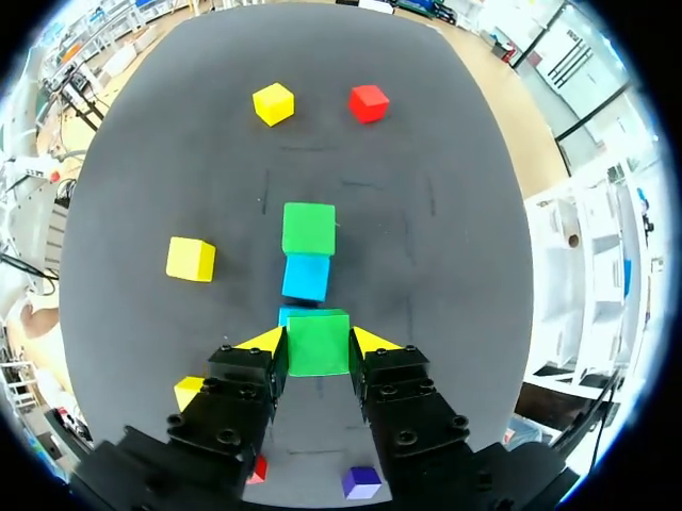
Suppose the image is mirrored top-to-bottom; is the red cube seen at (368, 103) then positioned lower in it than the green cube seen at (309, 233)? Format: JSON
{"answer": "yes"}

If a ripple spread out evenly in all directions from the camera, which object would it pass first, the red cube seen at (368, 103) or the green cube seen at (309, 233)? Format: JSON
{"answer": "the green cube"}

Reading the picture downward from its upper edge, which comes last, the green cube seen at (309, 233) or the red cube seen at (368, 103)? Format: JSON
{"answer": "the green cube"}

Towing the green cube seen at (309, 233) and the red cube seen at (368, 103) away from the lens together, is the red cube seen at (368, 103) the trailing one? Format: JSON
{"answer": "no"}

